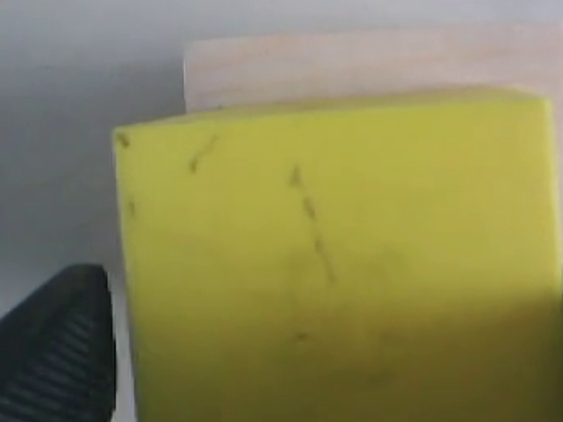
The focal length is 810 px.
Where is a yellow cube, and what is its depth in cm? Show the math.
Pixel: (345, 267)
Endpoints: (132, 333), (561, 304)
Size in pixels = √((561 − 132)² + (333 − 304)²) = 430 px
Actual size ≈ 5.8 cm
Distance = focal length × actual size / size in pixels = 810 × 5.8 / 430 = 10.9 cm
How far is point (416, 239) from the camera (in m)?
0.109
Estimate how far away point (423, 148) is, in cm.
10.8
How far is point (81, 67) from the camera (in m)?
0.257
